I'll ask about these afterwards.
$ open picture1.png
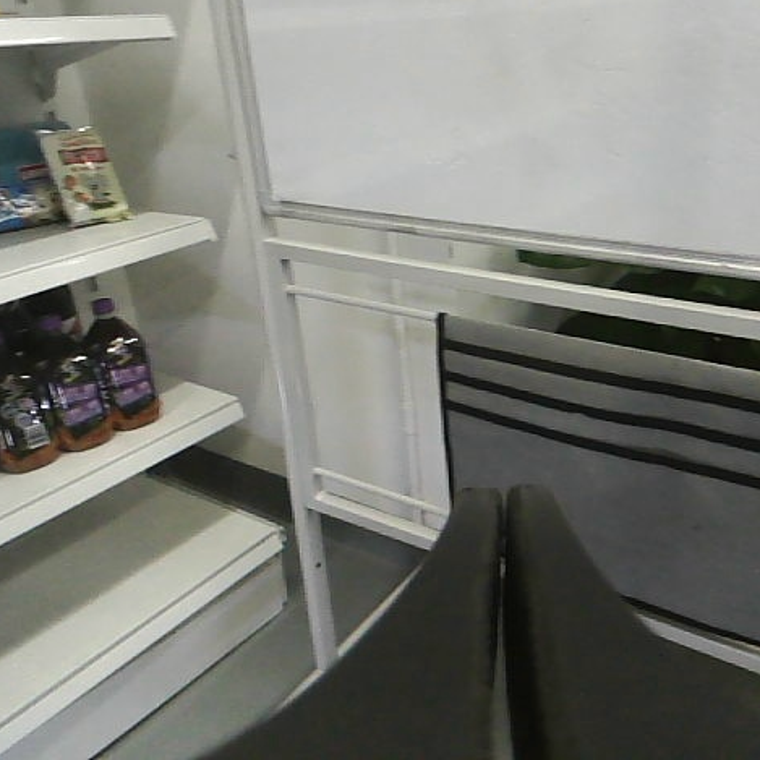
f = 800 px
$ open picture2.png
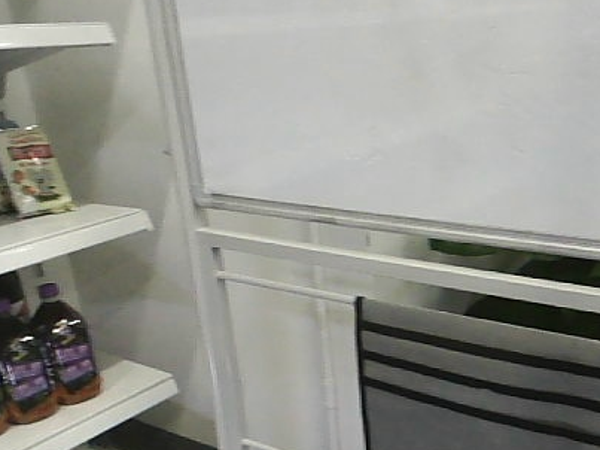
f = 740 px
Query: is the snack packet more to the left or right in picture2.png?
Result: Left.
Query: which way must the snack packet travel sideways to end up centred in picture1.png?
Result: Right.
